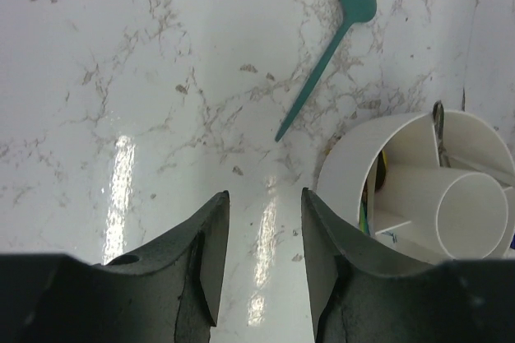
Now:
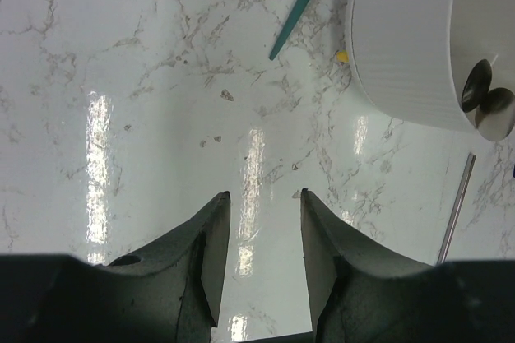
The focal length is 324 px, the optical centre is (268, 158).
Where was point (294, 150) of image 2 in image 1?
[295, 218]
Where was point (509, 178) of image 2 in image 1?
[505, 248]
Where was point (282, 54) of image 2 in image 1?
[286, 137]
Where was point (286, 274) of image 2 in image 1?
[285, 332]
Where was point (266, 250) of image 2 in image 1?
[267, 308]
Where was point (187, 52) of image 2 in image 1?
[206, 135]
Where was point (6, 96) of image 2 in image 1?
[61, 170]
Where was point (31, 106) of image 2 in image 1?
[79, 178]
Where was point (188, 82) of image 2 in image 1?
[206, 160]
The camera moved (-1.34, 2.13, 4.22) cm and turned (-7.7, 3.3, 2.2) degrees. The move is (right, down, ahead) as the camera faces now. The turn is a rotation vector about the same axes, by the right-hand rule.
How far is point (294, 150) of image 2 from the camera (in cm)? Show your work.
Match in image 1: (295, 218)
Lens distortion: small
Without the rotation = (295, 218) rotated by (7.7, -3.3, -2.2) degrees = (277, 173)
Parallax in y = 173 - 150 = 23 px
Pixels from centre = 173 - 158 = 15 px
Depth = (focal length · move down - pixels from centre · move ahead) / parallax = (324 · 2.13 - 15 · 4.22) / 23 = (690.12 - 63.3) / 23 = 626.82 / 23 = 27.3 cm
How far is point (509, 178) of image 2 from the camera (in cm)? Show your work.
Match in image 1: (505, 248)
Lens distortion: small
Without the rotation = (505, 248) rotated by (7.7, -3.3, -2.2) degrees = (474, 192)
Parallax in x = 474 - 509 = -35 px
Pixels from centre = 474 - 268 = 206 px
Depth = (focal length · move right - pixels from centre · move ahead) / parallax = (324 · (-1.34) - 206 · 4.22) / (-35) = (-434.16 - 869.32) / (-35) = -1303.48 / (-35) = 37.2 cm
